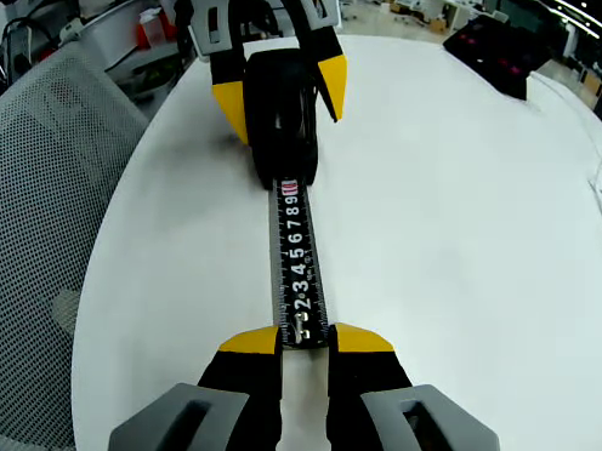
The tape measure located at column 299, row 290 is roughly 2.2 cm across.
